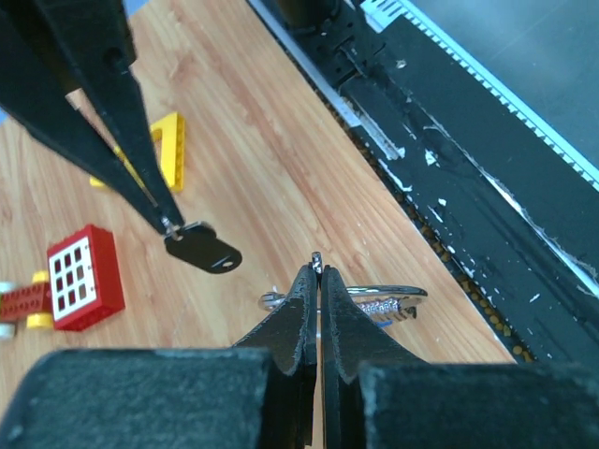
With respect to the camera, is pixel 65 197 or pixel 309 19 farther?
pixel 65 197

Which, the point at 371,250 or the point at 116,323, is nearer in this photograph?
the point at 371,250

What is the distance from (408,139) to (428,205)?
0.068 meters

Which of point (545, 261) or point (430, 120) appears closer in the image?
point (545, 261)

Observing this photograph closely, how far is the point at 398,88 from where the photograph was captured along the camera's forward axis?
38.9cm

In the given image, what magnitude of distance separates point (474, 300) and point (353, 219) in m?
0.125

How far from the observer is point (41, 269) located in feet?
1.658

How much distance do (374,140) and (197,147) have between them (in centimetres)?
20.5

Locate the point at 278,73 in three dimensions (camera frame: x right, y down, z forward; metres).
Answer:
(-0.023, -0.170, 0.457)

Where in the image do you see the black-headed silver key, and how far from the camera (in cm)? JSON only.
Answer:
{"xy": [201, 251], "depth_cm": 20.7}

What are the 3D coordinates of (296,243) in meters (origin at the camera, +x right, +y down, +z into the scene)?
(-0.002, 0.018, 0.384)

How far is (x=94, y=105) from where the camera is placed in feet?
0.485

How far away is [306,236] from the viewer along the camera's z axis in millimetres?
382

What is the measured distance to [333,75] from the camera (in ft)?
1.391

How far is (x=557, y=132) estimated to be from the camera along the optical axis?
1.052ft

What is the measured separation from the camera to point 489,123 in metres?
0.344

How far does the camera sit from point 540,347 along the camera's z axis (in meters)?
0.281

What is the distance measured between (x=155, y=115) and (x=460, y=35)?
1.183 ft
